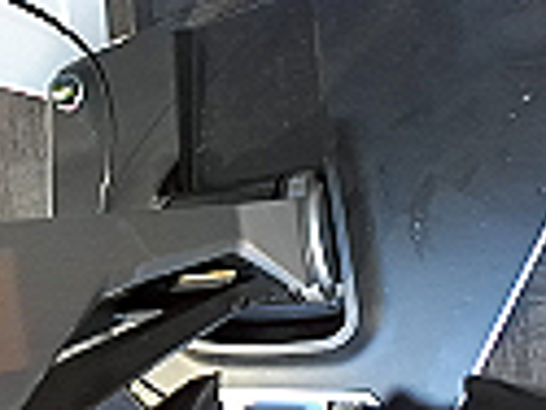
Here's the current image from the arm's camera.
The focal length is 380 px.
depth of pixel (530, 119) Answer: 34.6 centimetres.
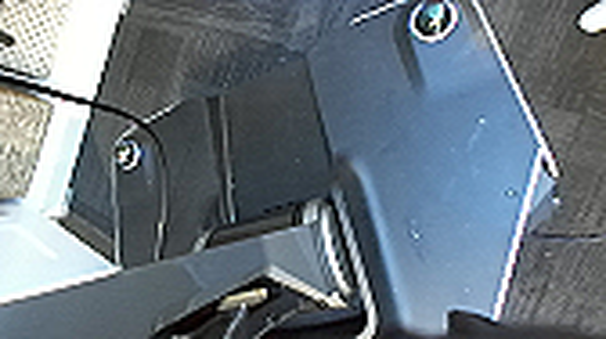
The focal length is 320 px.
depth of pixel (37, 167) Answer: 50.4 centimetres.
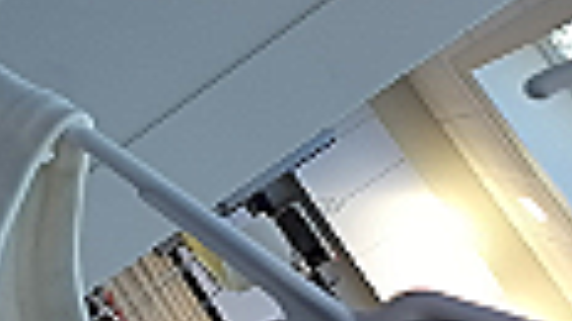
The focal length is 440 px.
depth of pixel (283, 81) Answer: 45.5 centimetres.
